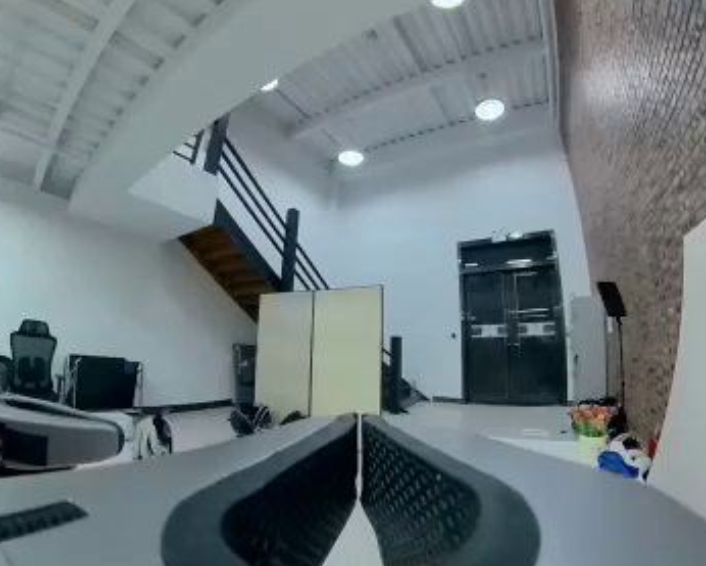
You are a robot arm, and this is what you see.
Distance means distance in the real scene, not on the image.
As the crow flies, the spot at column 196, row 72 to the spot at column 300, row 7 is 72 cm.
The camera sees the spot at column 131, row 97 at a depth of 177 cm.
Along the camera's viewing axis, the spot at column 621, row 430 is 269 cm out.
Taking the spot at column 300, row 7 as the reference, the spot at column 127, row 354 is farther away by 258 cm.
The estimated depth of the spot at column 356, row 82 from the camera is 522 cm.
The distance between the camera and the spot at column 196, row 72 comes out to 136 cm.
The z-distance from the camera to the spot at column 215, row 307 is 491 cm.
